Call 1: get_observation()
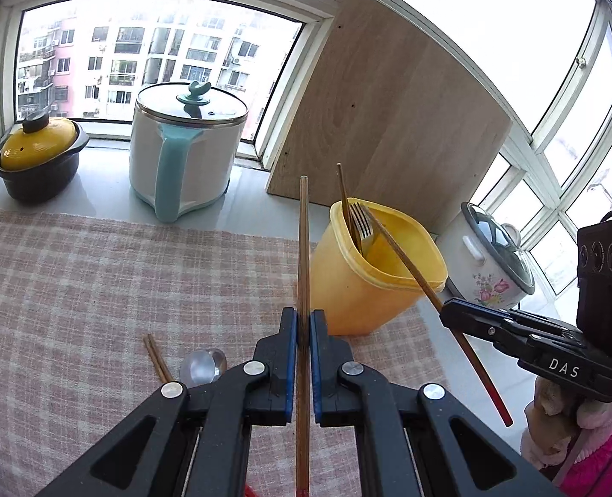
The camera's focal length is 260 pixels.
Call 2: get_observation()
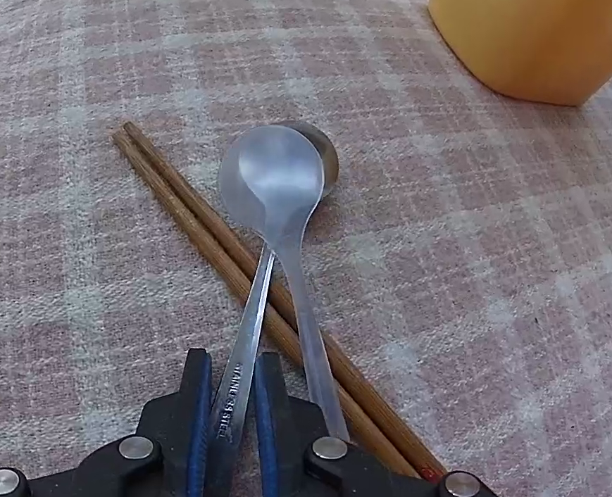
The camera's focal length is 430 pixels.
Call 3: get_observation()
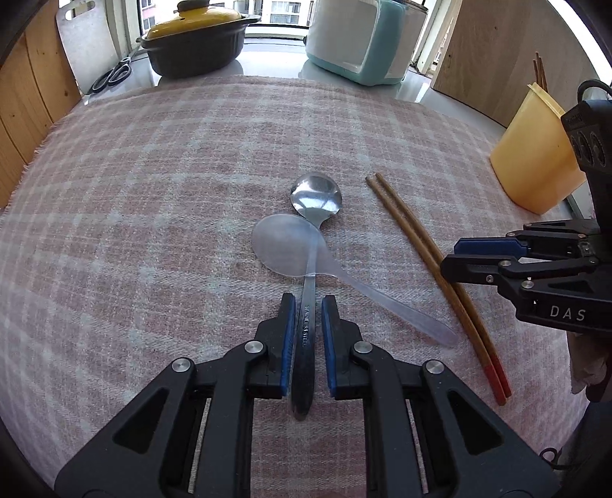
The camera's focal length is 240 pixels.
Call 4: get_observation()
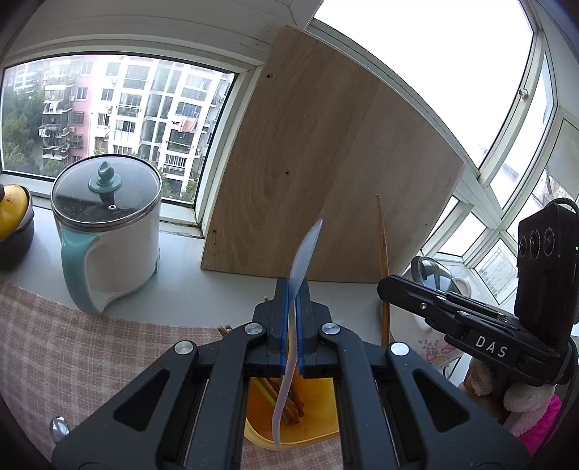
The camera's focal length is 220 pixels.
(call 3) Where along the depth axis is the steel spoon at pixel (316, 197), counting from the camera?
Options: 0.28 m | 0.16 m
0.16 m
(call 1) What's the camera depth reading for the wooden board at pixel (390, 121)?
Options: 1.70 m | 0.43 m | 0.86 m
0.43 m
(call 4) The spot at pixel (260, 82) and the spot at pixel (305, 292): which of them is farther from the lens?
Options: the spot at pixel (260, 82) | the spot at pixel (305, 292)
the spot at pixel (260, 82)
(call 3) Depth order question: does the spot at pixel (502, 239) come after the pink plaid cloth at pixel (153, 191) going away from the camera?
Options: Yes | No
No
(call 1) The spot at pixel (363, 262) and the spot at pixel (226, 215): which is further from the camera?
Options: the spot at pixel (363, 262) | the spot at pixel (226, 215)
the spot at pixel (226, 215)
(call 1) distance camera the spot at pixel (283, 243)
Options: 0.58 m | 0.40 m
0.40 m
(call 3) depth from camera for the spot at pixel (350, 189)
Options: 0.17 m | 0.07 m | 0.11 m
0.17 m
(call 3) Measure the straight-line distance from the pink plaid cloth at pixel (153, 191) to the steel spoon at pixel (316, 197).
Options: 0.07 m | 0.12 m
0.12 m
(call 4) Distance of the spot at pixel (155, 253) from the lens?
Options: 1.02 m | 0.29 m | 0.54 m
0.29 m
